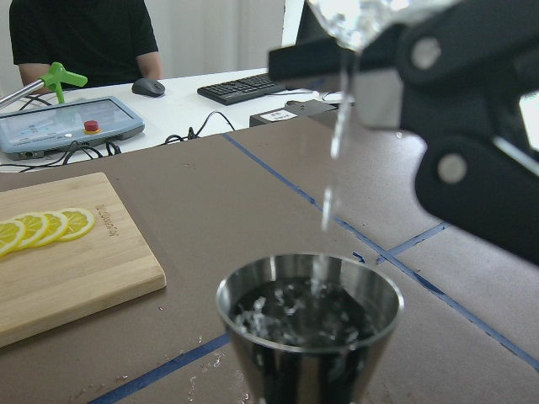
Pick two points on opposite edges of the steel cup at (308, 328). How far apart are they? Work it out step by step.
Physical size ≈ 4.5 cm
Edge pixels: (226, 328), (393, 328)
Size in the image = 393 - 226 = 167 px
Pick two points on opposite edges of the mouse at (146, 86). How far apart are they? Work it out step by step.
Physical size ≈ 9.5 cm
Edge pixels: (133, 84), (164, 90)
Size in the image = √((164 - 133)² + (90 - 84)²) = 32 px
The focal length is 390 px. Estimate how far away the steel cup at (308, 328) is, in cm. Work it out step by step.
Distance from the camera = focal length × physical size / size in the image = 390 × 4.5 / 167 = 10.5 cm
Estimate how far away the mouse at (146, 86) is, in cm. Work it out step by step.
Distance from the camera = focal length × physical size / size in the image = 390 × 9.5 / 32 = 115.8 cm
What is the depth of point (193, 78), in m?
1.358
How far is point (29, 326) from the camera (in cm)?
33.1
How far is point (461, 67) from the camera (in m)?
0.068
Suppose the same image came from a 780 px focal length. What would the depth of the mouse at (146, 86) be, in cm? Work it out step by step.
Distance from the camera = focal length × physical size / size in the image = 780 × 9.5 / 32 = 231.6 cm
